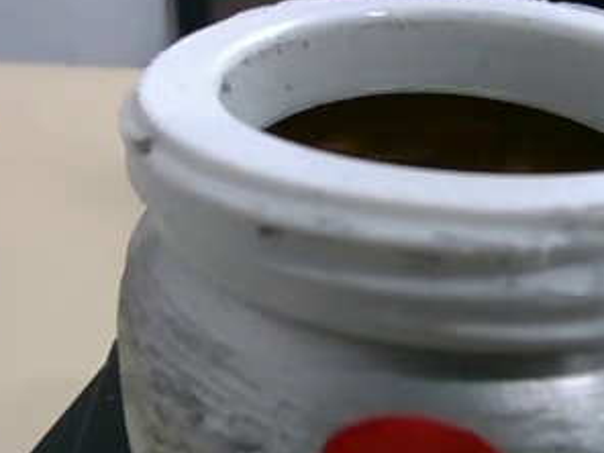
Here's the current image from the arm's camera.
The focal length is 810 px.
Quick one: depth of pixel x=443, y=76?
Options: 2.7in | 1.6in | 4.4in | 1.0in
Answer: 2.7in
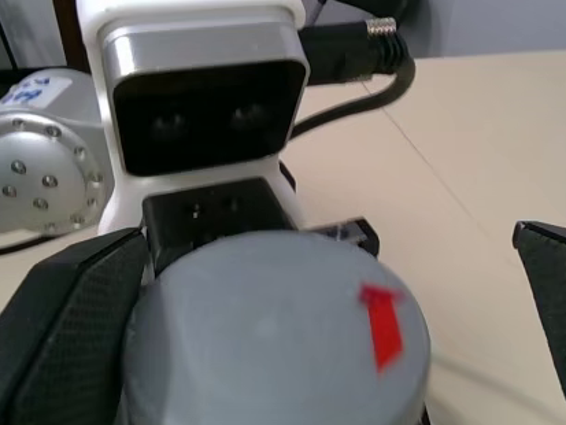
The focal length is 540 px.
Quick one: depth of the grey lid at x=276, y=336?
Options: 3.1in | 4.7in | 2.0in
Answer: 3.1in
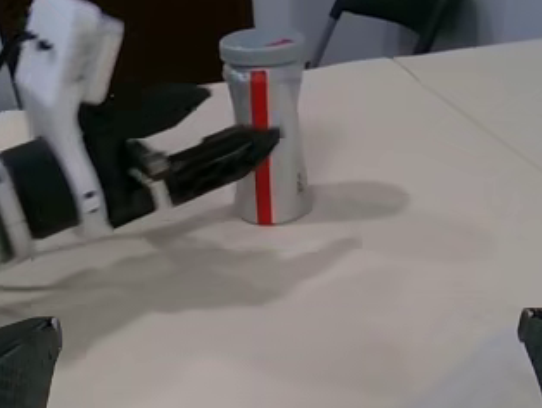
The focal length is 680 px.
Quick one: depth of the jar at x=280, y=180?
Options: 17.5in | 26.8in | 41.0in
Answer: 17.5in
